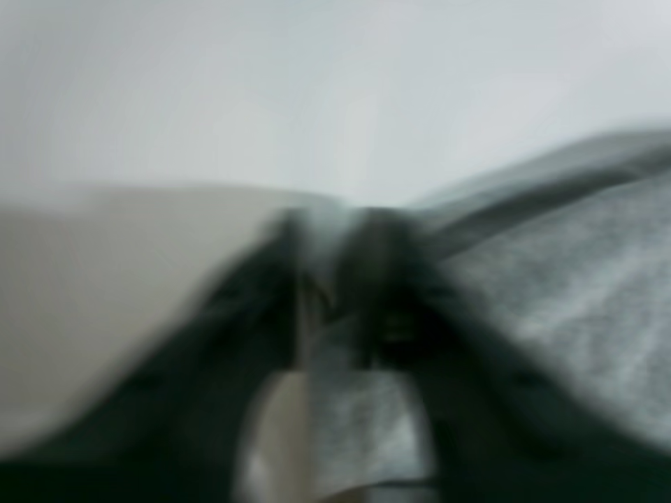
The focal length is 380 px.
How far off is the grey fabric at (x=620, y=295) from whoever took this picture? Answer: about 4.9 inches
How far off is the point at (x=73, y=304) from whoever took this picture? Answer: about 5.5 inches
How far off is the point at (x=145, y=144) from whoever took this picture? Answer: about 5.2 inches
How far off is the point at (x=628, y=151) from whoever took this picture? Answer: about 5.0 inches
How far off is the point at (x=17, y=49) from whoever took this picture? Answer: about 5.0 inches
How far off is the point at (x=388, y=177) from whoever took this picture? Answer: about 5.2 inches
